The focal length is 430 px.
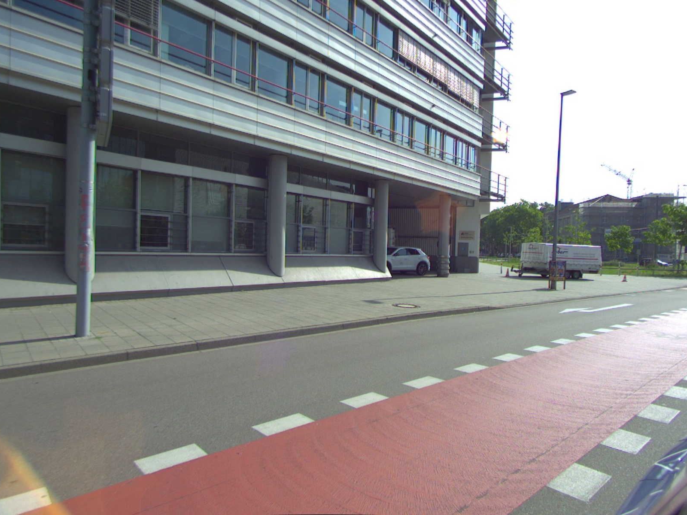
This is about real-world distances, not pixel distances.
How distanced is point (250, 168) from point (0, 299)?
7809mm

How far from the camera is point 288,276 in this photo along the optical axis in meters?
14.3

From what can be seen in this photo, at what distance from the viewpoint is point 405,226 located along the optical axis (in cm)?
2997

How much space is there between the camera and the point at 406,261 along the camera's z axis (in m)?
23.2

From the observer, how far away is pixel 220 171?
12904 millimetres

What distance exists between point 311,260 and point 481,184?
17.4 m

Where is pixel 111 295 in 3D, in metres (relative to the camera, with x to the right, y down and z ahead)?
(-5.55, 0.86, 9.96)

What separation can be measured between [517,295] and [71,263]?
1385 centimetres

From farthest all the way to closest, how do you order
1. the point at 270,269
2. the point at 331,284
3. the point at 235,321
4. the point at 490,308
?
the point at 331,284, the point at 270,269, the point at 490,308, the point at 235,321

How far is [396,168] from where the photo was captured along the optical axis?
18.1 m

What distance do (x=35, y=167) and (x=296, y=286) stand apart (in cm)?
782

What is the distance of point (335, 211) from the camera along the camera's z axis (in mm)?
18713

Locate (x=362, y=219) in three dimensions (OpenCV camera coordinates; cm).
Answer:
(89, -177, 2048)

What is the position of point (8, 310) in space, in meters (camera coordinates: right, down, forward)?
(-6.50, 0.99, 8.01)

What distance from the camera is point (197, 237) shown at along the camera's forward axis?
42.0 feet

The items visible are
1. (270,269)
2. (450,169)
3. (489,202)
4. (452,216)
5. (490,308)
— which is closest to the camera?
(490,308)

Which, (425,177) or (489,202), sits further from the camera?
(489,202)

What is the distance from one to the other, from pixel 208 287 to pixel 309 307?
363 centimetres

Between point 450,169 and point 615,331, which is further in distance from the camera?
point 450,169

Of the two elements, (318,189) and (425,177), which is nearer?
(318,189)

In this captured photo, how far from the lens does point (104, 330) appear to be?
267 inches

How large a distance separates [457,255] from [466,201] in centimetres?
359

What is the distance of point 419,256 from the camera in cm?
2369
